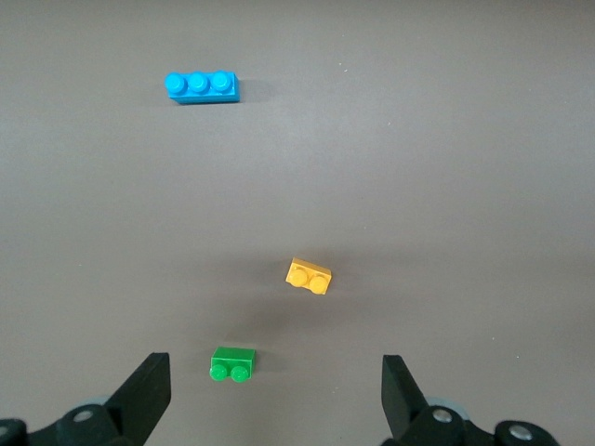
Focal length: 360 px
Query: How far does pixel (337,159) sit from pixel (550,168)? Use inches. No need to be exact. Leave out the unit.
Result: 13
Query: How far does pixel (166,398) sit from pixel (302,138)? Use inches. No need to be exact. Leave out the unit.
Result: 17
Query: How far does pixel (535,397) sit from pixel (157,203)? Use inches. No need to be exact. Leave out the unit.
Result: 27
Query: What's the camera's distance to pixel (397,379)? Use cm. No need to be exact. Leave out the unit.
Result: 13
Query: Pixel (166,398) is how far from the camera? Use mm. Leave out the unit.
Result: 178
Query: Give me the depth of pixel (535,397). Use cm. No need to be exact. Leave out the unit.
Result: 59
